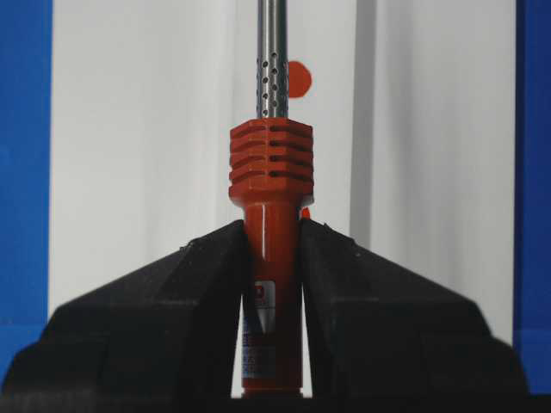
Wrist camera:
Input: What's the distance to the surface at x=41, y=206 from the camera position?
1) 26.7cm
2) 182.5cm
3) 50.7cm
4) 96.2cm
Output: 1) 26.7cm
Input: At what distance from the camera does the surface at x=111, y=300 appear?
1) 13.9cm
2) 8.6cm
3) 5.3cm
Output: 2) 8.6cm
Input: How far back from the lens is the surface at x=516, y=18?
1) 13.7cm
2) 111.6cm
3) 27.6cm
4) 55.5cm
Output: 3) 27.6cm
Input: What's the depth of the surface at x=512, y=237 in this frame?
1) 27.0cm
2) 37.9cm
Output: 1) 27.0cm
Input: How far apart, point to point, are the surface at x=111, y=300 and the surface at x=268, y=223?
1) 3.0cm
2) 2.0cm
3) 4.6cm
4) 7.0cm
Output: 4) 7.0cm
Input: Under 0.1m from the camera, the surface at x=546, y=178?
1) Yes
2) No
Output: 2) No
